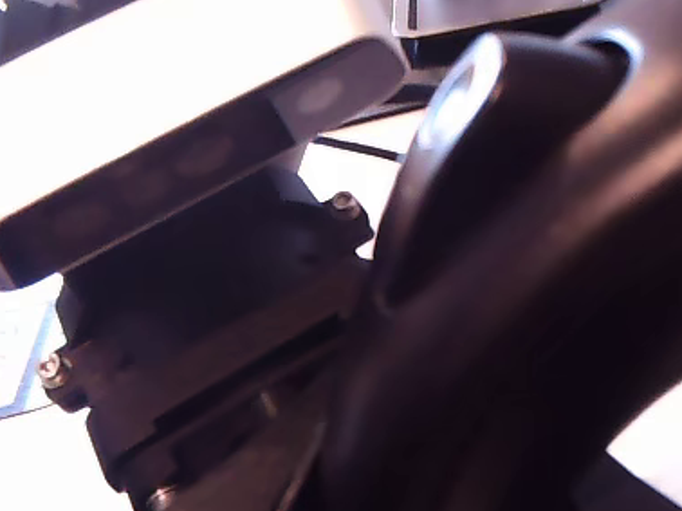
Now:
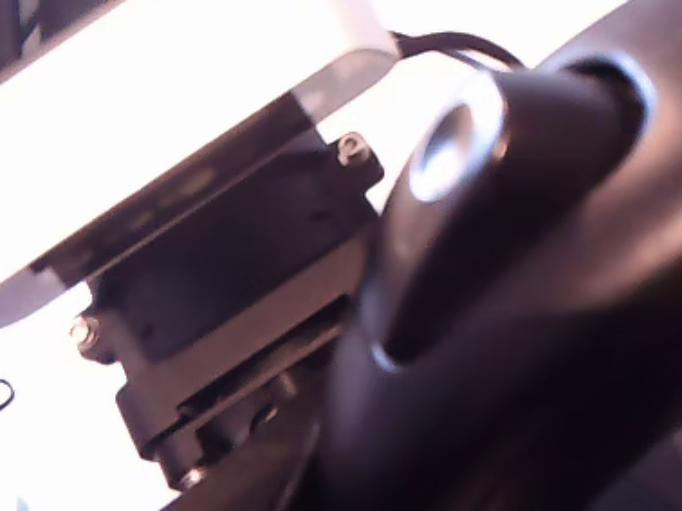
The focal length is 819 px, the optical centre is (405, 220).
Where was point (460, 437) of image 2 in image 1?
moved
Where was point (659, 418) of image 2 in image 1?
on the gripper
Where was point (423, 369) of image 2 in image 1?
moved
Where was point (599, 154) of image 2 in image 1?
moved
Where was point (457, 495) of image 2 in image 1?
moved
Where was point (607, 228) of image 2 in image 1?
moved
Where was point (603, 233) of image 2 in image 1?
moved
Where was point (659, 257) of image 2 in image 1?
moved
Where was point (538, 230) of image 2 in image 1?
moved
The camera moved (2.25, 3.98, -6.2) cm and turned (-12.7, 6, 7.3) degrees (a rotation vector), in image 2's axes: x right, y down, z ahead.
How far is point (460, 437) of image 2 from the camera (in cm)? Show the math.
Match in image 1: it moved, so can't triangulate
Depth ≈ 7.8 cm
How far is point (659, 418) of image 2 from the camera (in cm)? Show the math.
Match in image 1: it moves with the camera, so can't triangulate
Depth ≈ 7.4 cm
